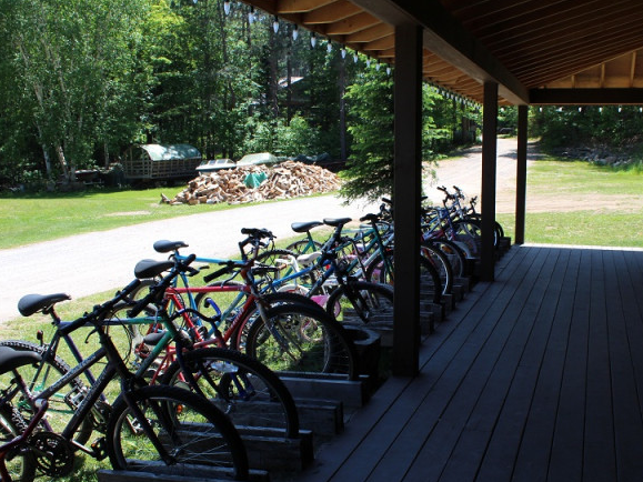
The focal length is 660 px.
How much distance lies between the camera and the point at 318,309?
3470 mm

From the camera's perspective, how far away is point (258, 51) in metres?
37.2

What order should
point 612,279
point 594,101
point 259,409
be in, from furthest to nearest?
point 594,101 > point 612,279 > point 259,409

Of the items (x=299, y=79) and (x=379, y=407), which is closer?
(x=379, y=407)

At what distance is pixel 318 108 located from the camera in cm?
3901

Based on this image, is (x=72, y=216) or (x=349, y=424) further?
(x=72, y=216)

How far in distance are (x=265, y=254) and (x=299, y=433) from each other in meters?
2.89

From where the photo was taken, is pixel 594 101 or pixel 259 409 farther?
pixel 594 101

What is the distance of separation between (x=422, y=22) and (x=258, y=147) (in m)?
29.9

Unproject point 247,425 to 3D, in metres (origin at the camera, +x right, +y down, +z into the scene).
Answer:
(-0.35, 0.87, 3.14)

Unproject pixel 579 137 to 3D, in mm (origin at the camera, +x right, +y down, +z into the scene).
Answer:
(13166, -5308, 33422)

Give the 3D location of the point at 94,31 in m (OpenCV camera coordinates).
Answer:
(-9.01, -8.34, 27.27)

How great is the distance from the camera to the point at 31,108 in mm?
27404

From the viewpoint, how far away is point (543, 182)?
24031mm

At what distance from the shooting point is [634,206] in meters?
17.1

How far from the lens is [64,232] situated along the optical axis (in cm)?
1384

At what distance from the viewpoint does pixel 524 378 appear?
397 cm

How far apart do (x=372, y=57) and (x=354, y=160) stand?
5.52 meters

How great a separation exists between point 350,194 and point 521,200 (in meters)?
3.16

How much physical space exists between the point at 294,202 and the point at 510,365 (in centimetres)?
1572

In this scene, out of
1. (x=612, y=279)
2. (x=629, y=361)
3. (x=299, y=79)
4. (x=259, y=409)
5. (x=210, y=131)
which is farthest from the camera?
(x=299, y=79)

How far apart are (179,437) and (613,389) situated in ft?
8.12

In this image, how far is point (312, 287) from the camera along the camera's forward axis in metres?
4.68
